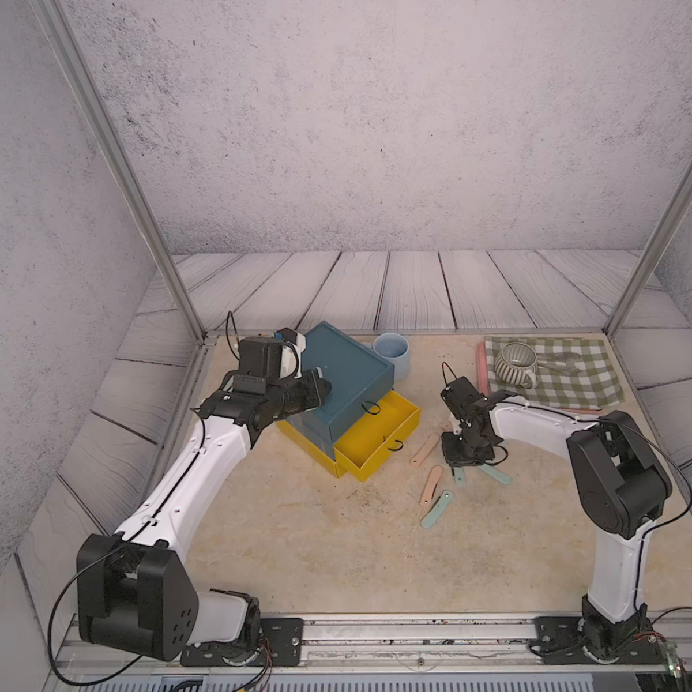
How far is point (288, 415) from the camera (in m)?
0.759
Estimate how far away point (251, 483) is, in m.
0.949
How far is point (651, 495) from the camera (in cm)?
52.9
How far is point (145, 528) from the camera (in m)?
0.434
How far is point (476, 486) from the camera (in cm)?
93.8
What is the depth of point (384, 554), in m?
0.849
